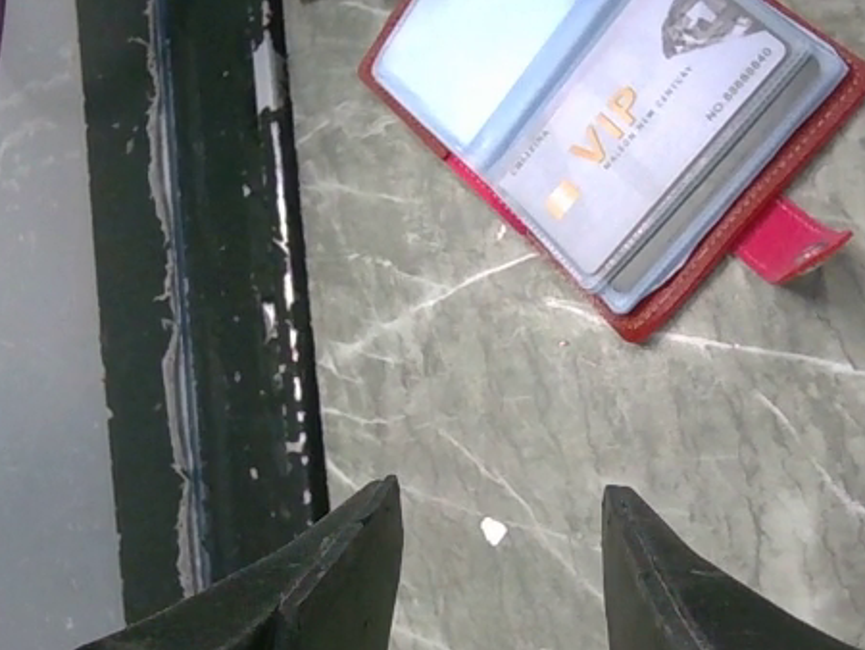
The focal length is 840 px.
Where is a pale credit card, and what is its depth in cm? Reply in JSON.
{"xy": [685, 56], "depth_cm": 24.8}
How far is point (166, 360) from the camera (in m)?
0.361
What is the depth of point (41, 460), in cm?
40.8
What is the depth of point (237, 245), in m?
0.351
